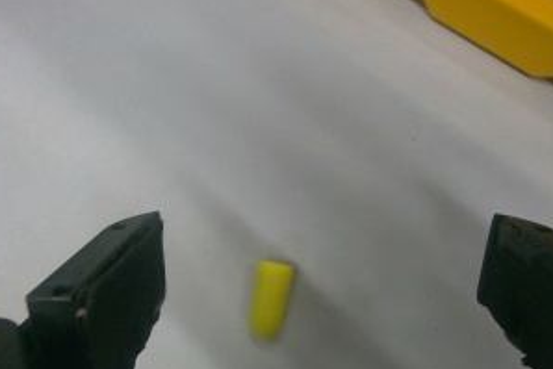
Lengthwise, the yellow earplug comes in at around 2.5 cm.
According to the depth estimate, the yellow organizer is 13.9 cm from the camera.
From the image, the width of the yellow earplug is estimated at 1.1 cm.
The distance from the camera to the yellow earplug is 12.9 cm.
